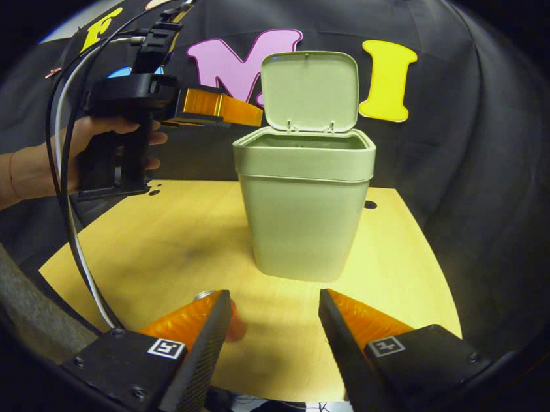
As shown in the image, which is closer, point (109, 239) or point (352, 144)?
point (352, 144)

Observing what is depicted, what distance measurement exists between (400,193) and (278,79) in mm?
611

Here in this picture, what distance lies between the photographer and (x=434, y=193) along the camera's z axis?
62.5 centimetres

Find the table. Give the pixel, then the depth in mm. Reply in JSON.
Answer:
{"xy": [168, 238], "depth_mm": 526}

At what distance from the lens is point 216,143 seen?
0.69 m

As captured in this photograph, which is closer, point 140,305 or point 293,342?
point 293,342

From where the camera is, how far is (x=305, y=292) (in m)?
0.36

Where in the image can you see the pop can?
(233, 326)

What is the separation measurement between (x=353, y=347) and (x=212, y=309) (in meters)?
0.09

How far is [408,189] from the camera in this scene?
0.66m

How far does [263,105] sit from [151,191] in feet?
2.08

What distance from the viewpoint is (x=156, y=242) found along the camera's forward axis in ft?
1.68

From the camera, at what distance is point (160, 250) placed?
48.2 centimetres

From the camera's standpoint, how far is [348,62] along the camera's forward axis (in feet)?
0.96

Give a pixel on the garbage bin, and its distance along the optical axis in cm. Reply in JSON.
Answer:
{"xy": [305, 225], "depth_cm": 30.5}

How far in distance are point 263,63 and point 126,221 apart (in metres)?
0.70

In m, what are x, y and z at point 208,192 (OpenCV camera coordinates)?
(-0.253, -0.058, 0.769)

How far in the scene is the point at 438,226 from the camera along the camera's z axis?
0.62 meters

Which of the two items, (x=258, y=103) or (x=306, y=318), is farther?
(x=258, y=103)

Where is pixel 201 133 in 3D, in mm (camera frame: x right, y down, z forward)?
(-259, -288, 665)
